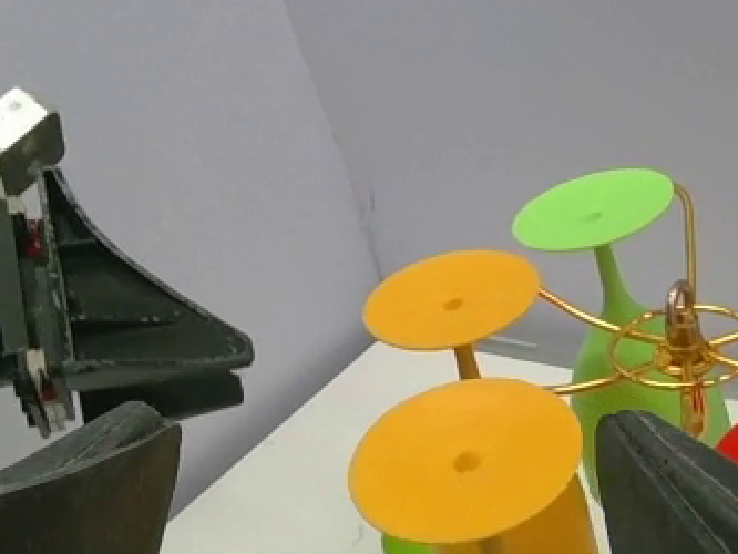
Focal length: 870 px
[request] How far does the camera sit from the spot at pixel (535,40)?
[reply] 75.5 centimeters.
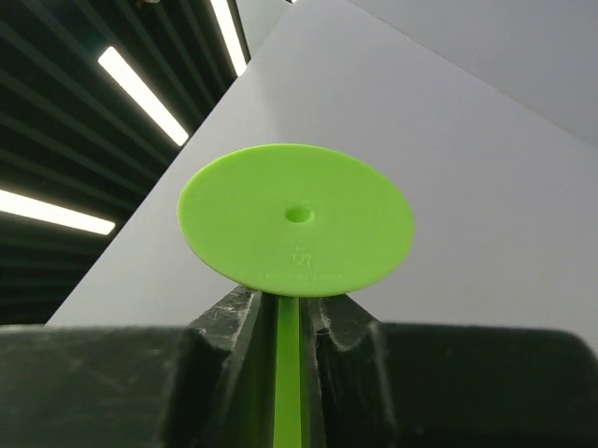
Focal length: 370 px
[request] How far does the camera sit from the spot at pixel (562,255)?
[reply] 66.7 centimeters.
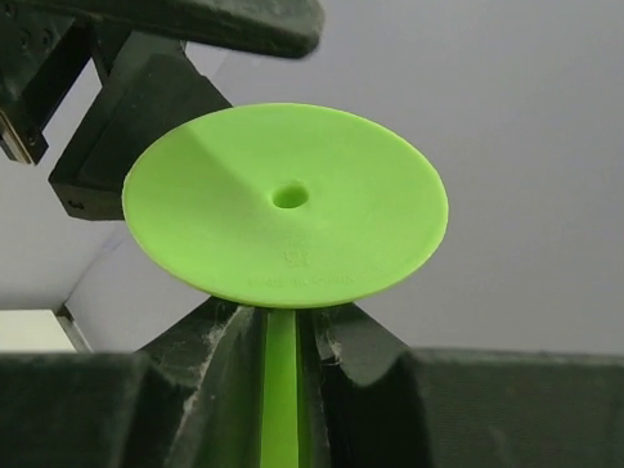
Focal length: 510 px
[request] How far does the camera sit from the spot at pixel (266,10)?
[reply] 9.2 centimeters.
